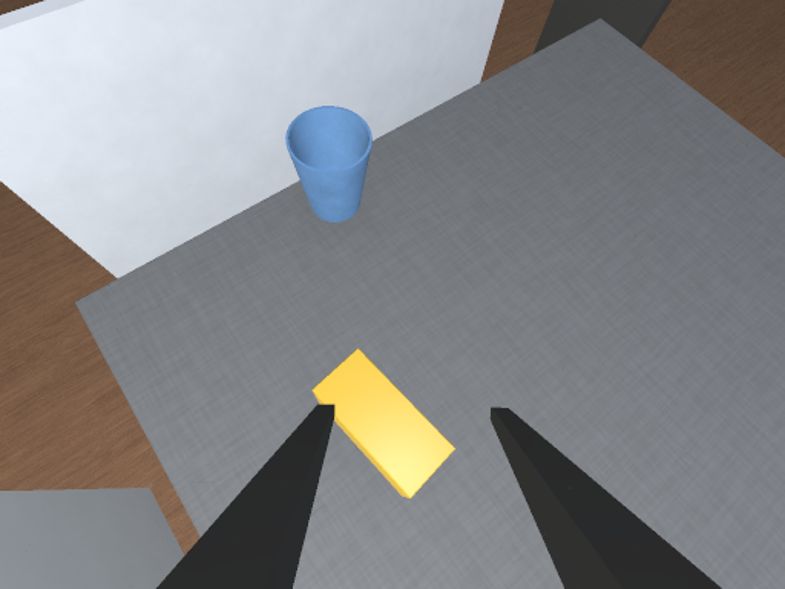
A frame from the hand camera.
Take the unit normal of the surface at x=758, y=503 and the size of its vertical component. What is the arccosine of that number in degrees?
0 degrees
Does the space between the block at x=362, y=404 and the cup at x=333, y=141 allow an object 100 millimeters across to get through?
yes
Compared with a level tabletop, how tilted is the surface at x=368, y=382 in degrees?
0 degrees
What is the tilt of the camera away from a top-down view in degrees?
24 degrees
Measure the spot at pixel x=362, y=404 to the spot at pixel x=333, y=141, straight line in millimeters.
299 millimeters
